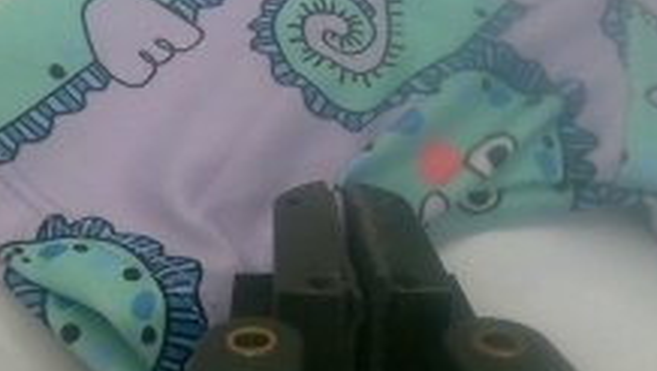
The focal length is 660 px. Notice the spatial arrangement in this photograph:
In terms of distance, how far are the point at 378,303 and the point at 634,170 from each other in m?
0.070

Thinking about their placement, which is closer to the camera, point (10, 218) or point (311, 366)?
point (311, 366)

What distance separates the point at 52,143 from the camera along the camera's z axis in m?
0.102

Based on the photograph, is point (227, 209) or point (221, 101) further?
point (221, 101)

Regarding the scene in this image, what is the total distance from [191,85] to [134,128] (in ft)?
0.078

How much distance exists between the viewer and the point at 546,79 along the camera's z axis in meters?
0.126

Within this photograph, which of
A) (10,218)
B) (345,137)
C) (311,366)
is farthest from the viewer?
(345,137)

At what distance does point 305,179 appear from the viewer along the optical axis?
109mm

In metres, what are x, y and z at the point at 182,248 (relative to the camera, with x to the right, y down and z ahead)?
(-0.022, 0.009, 0.095)

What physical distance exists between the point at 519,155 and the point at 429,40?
32mm

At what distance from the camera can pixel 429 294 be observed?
0.076 meters

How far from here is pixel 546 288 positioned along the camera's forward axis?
0.379ft

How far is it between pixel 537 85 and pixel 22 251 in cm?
9.4

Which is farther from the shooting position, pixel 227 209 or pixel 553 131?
pixel 553 131

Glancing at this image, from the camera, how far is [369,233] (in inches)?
3.50

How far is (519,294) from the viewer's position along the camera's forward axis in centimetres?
11.5

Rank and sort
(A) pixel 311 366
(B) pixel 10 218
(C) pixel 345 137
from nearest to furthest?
(A) pixel 311 366 < (B) pixel 10 218 < (C) pixel 345 137

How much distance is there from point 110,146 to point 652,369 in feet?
0.316

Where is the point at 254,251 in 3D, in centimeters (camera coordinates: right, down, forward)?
(-1.1, 1.0, 9.9)

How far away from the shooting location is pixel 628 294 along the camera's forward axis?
0.379 feet

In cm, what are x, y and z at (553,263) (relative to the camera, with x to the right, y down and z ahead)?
(3.9, 1.4, 11.8)

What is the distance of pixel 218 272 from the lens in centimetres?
9.4

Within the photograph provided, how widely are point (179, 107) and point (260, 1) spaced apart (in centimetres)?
3.4
